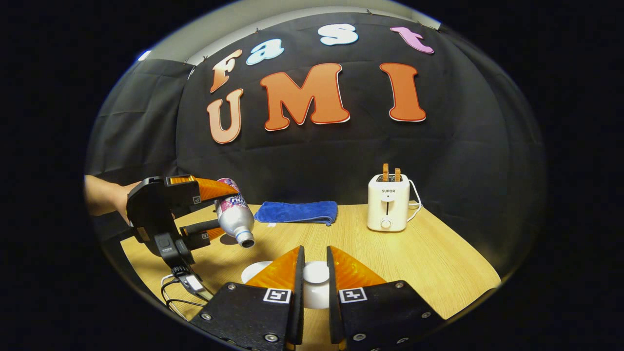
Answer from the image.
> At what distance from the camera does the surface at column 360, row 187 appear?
62.0 cm
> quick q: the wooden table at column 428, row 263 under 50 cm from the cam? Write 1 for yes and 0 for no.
1
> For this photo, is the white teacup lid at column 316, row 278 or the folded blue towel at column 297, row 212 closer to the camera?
The white teacup lid
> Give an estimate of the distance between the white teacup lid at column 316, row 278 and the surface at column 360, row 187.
56.2 cm
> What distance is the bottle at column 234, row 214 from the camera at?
20.1 cm
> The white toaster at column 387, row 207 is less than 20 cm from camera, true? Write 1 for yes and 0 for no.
0
